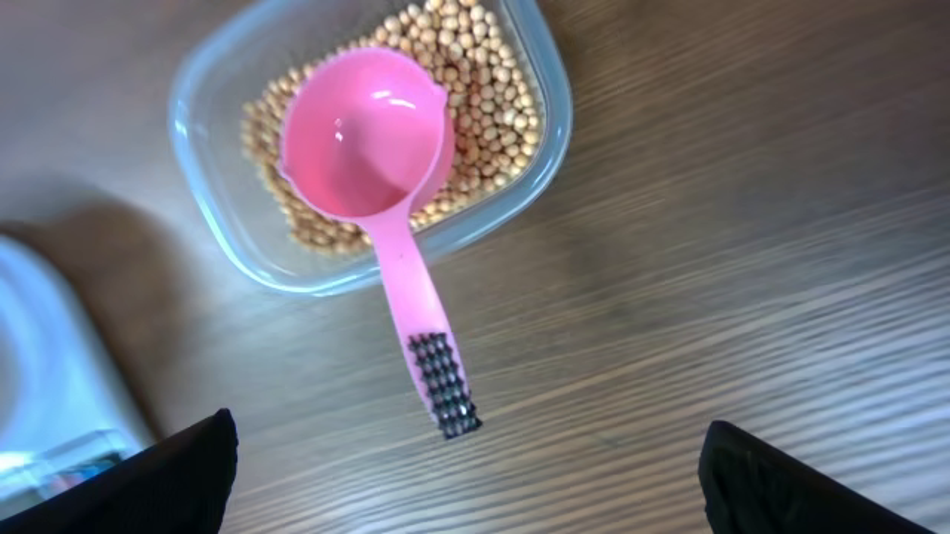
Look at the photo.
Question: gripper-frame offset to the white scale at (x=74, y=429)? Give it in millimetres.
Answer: 252 to the left, 149 down, 159 forward

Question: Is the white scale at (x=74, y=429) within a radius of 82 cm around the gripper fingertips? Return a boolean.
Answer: true

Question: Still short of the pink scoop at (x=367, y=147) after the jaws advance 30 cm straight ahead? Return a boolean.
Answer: false

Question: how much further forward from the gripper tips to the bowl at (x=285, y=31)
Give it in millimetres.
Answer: 149

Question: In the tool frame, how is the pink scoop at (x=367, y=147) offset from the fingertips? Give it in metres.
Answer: 0.048 to the left, 0.029 up, 0.150 forward

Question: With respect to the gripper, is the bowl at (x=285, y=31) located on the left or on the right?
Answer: left

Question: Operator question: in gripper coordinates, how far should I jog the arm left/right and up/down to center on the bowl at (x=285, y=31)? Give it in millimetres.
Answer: 78 to the left, 77 up

